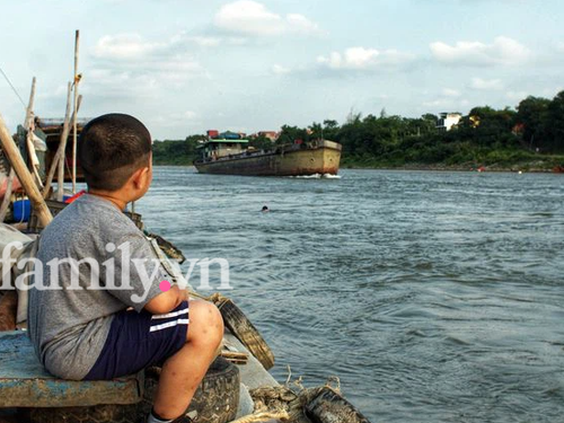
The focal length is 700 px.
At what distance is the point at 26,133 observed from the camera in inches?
524

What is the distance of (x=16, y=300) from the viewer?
14.1 ft

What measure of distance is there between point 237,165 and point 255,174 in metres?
2.27

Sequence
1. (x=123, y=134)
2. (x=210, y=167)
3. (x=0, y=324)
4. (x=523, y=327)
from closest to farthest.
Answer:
(x=123, y=134), (x=0, y=324), (x=523, y=327), (x=210, y=167)

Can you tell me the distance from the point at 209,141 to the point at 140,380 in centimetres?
6416

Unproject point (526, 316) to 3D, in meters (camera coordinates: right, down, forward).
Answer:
(2.86, 1.22, 8.27)

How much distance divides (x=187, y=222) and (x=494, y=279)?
37.2ft

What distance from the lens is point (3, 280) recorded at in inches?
175

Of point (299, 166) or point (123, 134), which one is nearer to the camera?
point (123, 134)

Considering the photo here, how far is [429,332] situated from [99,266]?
5565mm

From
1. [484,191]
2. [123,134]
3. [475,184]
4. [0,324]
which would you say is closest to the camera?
[123,134]

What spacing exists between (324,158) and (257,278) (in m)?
41.0

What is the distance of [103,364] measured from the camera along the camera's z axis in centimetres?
260

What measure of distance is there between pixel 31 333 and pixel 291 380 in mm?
3367

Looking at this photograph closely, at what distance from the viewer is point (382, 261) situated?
42.2ft

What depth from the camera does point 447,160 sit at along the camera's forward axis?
245 feet

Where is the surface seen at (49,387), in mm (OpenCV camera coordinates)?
(-879, 663, 2633)

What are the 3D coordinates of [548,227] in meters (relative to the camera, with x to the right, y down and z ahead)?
(6.93, 0.41, 18.31)

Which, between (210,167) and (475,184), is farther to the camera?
(210,167)

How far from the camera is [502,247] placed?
14463mm

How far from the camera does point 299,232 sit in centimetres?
1762

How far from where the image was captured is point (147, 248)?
8.42ft

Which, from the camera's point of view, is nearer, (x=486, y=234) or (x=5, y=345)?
(x=5, y=345)
